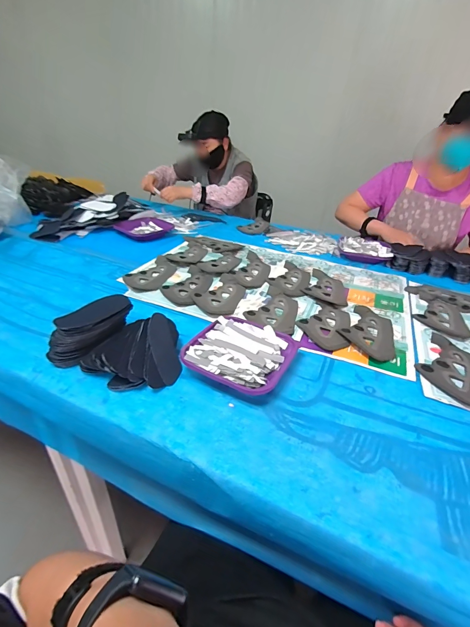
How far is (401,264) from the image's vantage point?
1077 millimetres

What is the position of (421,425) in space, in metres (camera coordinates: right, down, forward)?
(0.300, 0.181, 0.511)

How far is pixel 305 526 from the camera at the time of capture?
0.384 metres

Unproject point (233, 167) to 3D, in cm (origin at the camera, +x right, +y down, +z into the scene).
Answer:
(-1.0, -77.4, 168.8)

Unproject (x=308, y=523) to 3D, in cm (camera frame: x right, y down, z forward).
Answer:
(8.9, 25.2, 38.2)

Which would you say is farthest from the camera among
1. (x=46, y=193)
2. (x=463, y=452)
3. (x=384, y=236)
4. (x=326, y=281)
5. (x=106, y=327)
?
(x=46, y=193)

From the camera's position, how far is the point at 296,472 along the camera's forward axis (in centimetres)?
43.1

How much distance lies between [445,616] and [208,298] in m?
0.662

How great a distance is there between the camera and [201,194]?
1.482m

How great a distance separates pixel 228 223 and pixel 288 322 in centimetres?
86.0

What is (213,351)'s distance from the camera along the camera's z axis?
58.9 cm

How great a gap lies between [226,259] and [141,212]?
0.497 m

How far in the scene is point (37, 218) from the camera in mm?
1317

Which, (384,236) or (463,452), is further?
(384,236)

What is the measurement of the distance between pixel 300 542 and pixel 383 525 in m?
0.102

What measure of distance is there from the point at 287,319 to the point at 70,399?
0.473 metres

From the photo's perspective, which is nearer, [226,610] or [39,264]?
[226,610]

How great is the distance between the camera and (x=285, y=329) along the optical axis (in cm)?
71.3

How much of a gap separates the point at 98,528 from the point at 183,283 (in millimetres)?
638

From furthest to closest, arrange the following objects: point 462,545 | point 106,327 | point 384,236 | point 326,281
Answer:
point 384,236
point 326,281
point 106,327
point 462,545

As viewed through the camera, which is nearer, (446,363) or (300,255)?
(446,363)

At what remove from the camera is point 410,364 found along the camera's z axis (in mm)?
644

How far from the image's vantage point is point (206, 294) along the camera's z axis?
827 millimetres
